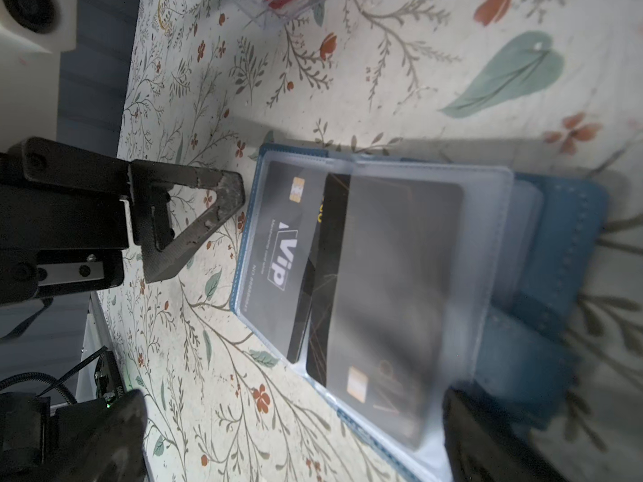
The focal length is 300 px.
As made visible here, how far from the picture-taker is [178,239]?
153mm

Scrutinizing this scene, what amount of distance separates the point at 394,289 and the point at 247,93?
16.9 centimetres

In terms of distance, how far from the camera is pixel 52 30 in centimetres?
12.7

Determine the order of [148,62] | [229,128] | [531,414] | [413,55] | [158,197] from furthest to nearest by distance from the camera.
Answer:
[148,62] → [229,128] → [158,197] → [413,55] → [531,414]

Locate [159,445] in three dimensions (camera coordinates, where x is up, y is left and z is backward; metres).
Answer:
(-0.182, 0.156, -0.279)

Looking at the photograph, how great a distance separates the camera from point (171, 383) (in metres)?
0.268

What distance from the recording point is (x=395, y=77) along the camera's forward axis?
0.129m

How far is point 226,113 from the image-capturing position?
0.228 metres

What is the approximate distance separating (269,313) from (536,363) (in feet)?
0.369

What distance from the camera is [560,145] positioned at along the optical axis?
9.2 cm

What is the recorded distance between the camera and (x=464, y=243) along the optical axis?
9.4 centimetres

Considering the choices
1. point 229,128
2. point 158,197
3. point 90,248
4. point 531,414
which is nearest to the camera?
point 531,414

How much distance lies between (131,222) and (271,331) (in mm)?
100

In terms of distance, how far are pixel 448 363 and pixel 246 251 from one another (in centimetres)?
12.4

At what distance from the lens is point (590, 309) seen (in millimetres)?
86

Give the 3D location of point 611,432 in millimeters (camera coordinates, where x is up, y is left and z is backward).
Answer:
(-44, -71, -82)

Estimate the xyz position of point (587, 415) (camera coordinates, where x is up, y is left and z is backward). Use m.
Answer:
(-0.042, -0.068, -0.085)

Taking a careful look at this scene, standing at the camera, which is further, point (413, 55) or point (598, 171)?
point (413, 55)

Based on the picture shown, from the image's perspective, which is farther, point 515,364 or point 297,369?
point 297,369

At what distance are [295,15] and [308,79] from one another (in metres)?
0.044

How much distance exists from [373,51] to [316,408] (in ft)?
0.520

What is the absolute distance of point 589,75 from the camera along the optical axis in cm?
8.8
